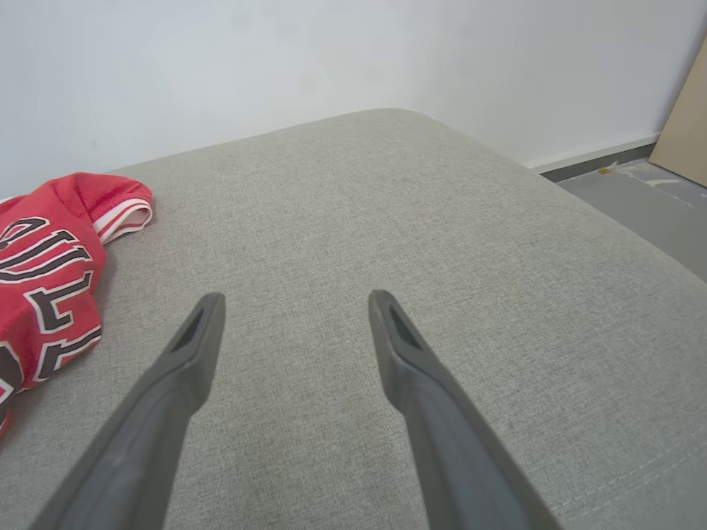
Query: Give the range difference of point (517, 23) relative to point (498, 266). A rough figure will do.
Result: The gap is 453mm.
Query: Please report the distance between the lens and point (70, 20). A rough figure will do.
Result: 464mm or so.
Query: Depth-wise, point (76, 419) or point (533, 189): which comes first?
Result: Point (76, 419) is closest.
Query: Point (521, 189) and point (468, 153): which of them is farther from the lens?
Result: Point (468, 153), it's more distant.
Query: I'm wondering how far point (533, 189) is from point (76, 419). A rough figure will do.
Result: Around 386mm, point to point.
